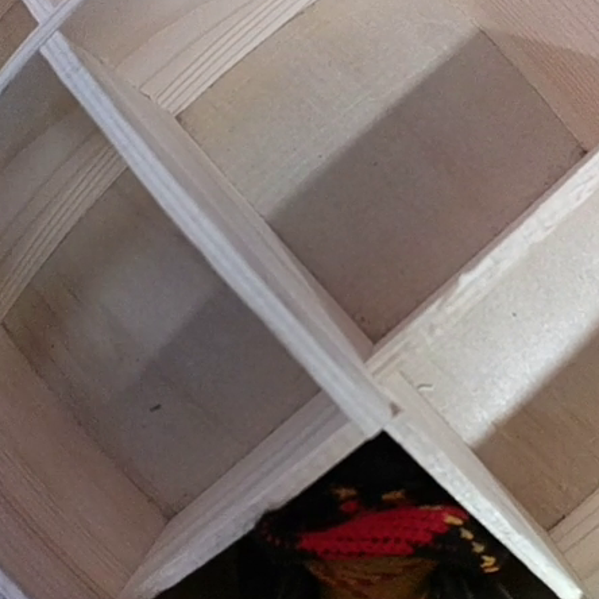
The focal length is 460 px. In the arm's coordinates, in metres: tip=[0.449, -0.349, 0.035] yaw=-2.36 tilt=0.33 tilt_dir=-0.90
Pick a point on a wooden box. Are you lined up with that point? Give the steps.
Wooden box: pixel (497, 153)
Where the gripper would land: (371, 541)
Gap right in the picture: about 0.031 m
Gap up in the picture: about 0.084 m
Picture right, in the arm's axes = (cos(yaw), sin(yaw)) = (cos(-2.36), sin(-2.36)) = (-0.710, -0.704)
Picture up, in the arm's axes = (-sin(yaw), cos(yaw)) = (0.704, -0.710)
Move = gap right * picture right + gap up * picture up = 0.031 * (-0.710, -0.704) + 0.084 * (0.704, -0.710) = (0.037, -0.081) m
Goal = tip + move = (0.449, -0.349) + (0.037, -0.081) = (0.486, -0.430) m
Length of the move = sqrt(0.037^2 + (-0.081)^2) = 0.089 m
Lined up (within 0.02 m)? 0.089 >= 0.02, so no
